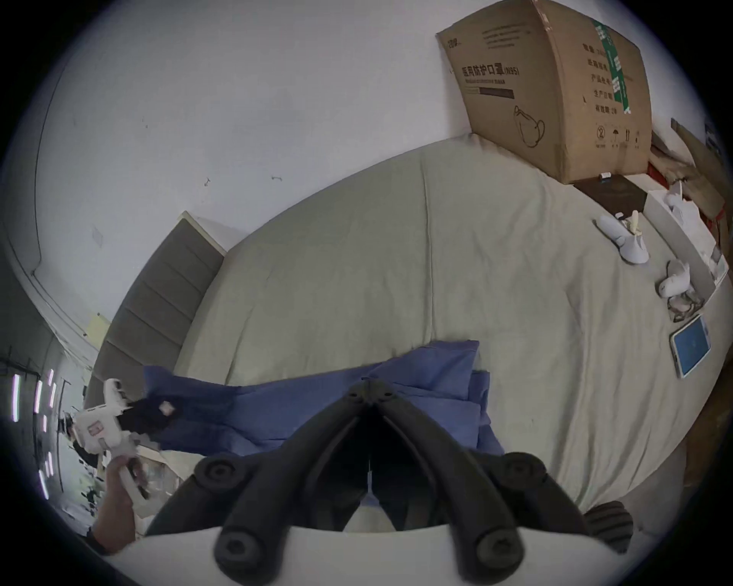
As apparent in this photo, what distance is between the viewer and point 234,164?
0.79 meters

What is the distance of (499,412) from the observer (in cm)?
19.9

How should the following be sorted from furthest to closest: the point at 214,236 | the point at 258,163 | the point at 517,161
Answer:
1. the point at 214,236
2. the point at 258,163
3. the point at 517,161

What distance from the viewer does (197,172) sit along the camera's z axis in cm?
77.0

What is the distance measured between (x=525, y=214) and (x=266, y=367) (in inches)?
24.61

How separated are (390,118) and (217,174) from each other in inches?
34.00

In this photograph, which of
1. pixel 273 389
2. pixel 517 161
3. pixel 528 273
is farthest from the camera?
pixel 517 161

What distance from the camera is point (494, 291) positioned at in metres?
0.29

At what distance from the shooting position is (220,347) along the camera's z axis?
0.54m

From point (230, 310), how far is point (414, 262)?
615 millimetres

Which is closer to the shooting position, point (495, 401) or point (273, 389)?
point (495, 401)

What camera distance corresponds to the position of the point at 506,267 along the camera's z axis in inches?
12.03

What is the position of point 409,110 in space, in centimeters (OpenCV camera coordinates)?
(18.1, -76.3, 68.2)

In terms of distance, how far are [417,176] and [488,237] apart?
378 millimetres

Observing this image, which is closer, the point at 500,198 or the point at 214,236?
the point at 500,198

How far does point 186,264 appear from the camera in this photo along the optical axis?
862mm

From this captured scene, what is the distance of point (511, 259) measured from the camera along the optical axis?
0.31 meters

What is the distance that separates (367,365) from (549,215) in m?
0.46

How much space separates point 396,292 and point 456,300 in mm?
106

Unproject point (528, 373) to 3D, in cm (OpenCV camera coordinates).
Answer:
(20.0, 9.9, 20.7)

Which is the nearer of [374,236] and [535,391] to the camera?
[535,391]

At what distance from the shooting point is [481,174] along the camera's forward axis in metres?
0.49

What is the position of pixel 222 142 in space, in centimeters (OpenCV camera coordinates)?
(-66.5, -69.7, 69.5)
